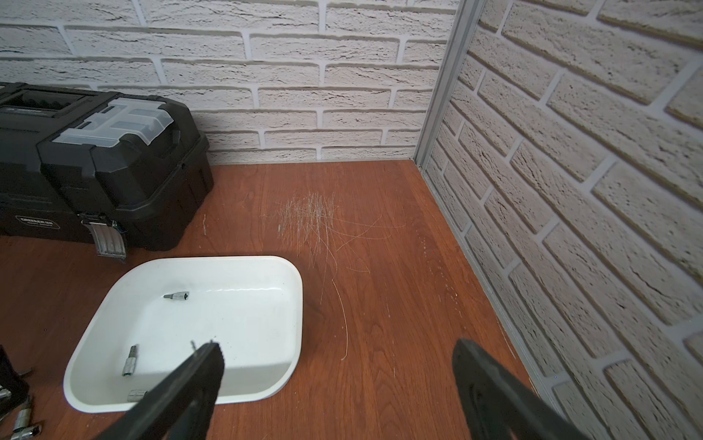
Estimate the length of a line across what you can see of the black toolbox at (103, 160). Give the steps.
True size ≈ 23.5 cm
Edges: (96, 245), (110, 92)
Size in the image = √((110 - 96)² + (245 - 92)²) = 154 px
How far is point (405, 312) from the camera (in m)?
0.39
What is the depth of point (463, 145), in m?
0.53
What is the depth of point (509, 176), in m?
0.41
